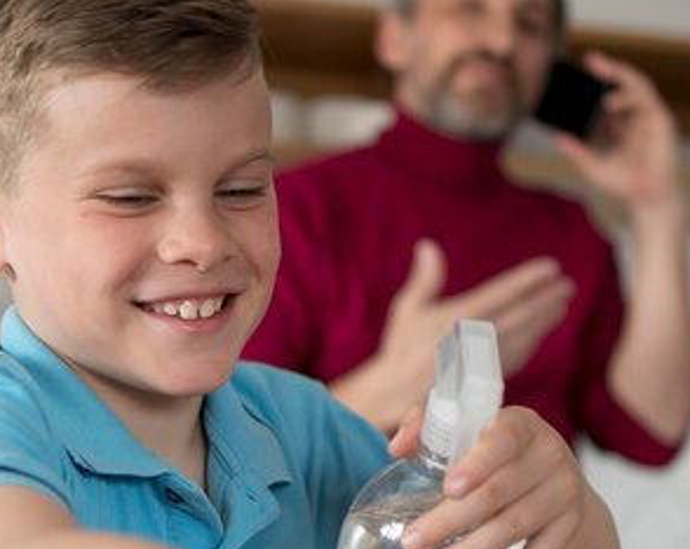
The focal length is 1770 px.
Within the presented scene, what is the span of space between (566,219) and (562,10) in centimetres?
28

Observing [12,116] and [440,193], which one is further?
[440,193]

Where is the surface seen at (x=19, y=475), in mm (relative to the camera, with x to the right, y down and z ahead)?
(-137, 84, 741)

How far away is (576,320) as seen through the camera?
2.20 meters

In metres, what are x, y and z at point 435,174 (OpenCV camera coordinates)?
(0.11, -0.13, 2.25)

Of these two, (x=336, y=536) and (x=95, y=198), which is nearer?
(x=95, y=198)

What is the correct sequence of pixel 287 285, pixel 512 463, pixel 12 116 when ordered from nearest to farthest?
pixel 512 463 < pixel 12 116 < pixel 287 285

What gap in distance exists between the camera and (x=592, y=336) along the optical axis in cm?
226

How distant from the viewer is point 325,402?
123 centimetres

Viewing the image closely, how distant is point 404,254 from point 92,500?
1.22 metres

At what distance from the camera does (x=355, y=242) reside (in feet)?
6.97

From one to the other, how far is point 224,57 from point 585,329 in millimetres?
1338

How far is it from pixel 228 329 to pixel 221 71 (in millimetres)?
145

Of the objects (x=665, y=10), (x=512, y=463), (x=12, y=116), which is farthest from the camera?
(x=665, y=10)

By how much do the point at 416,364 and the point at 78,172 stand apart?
0.77 metres

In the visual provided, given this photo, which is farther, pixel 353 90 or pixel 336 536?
pixel 353 90

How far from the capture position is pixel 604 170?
234 centimetres

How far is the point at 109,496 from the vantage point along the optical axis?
95 cm

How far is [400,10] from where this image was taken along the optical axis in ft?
7.80

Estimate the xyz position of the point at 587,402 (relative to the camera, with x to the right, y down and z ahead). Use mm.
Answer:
(307, 161, 2221)

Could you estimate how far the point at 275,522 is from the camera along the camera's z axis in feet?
3.55

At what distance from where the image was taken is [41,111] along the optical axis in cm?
99

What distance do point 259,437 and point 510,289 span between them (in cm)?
57
